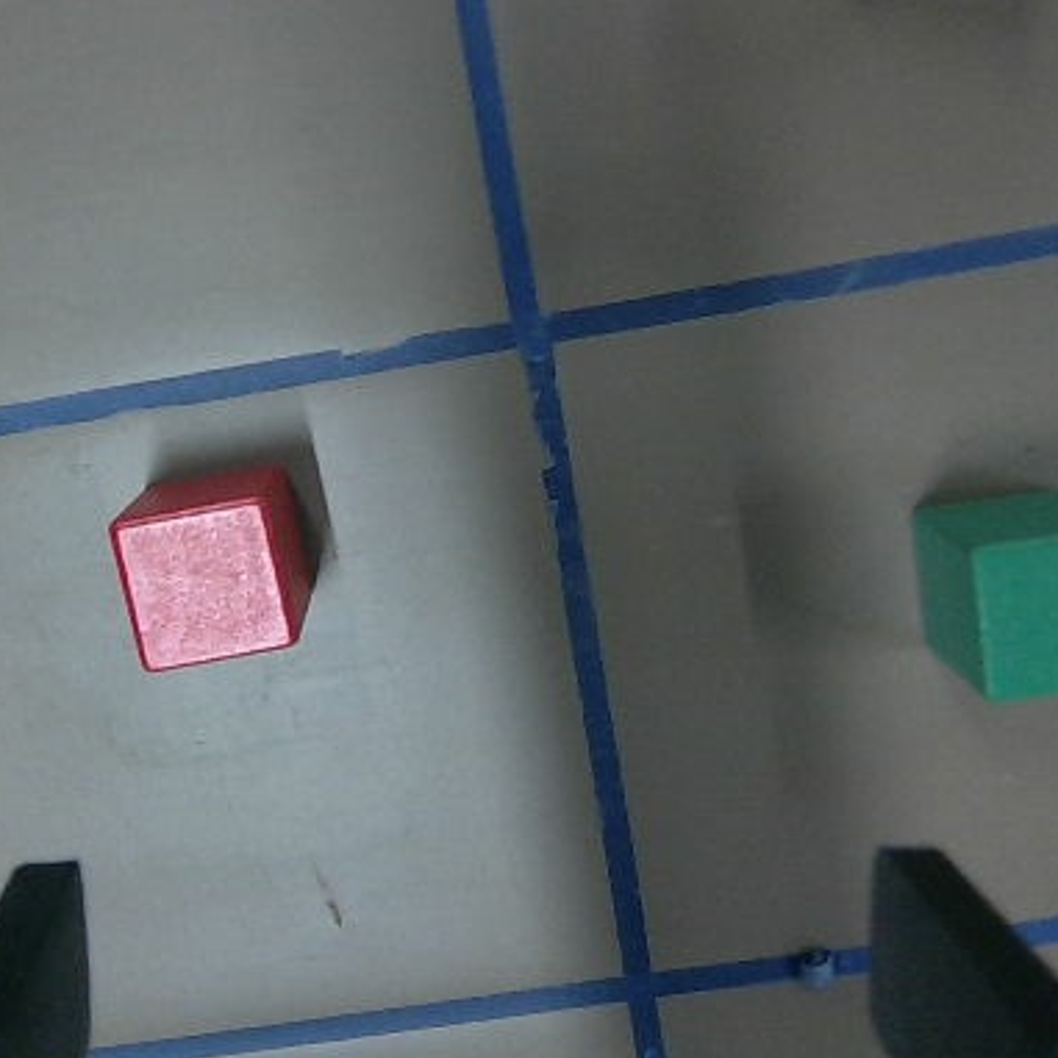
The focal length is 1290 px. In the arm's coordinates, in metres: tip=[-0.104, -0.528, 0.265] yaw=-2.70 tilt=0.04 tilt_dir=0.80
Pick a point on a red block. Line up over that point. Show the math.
Red block: pixel (209, 548)
Spot straight below the gripper: (443, 488)
Error right in the picture ~ -0.072 m
Error up in the picture ~ -0.010 m
Picture right, in the arm's axes = (cos(yaw), sin(yaw)) = (cos(-2.70), sin(-2.70)) = (-0.904, -0.427)
Picture up, in the arm's axes = (-sin(yaw), cos(yaw)) = (0.427, -0.904)
Move = error right * picture right + error up * picture up = -0.072 * (-0.904, -0.427) + (-0.010) * (0.427, -0.904) = (0.061, 0.040) m
Goal = tip + move = (-0.104, -0.528) + (0.061, 0.040) = (-0.043, -0.488) m
Length of the move = sqrt(0.061**2 + 0.040**2) = 0.073 m
Lined up to begin with (within 0.02 m)? 0.073 >= 0.02, so no
